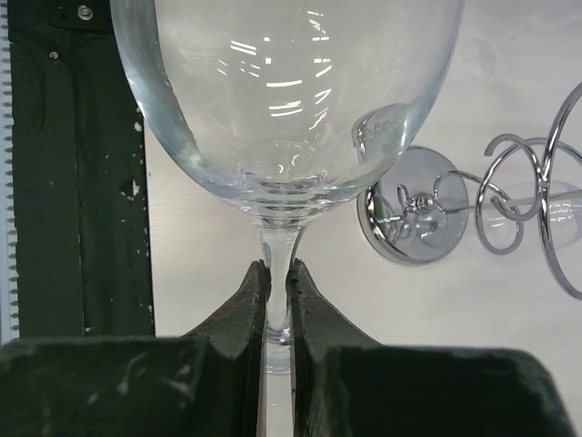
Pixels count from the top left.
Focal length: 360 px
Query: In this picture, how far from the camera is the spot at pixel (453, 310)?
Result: 17.7 inches
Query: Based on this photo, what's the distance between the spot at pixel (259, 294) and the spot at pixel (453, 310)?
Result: 16.4 inches
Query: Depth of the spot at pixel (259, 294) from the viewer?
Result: 4.1 inches
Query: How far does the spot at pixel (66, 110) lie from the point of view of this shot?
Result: 13.6 inches
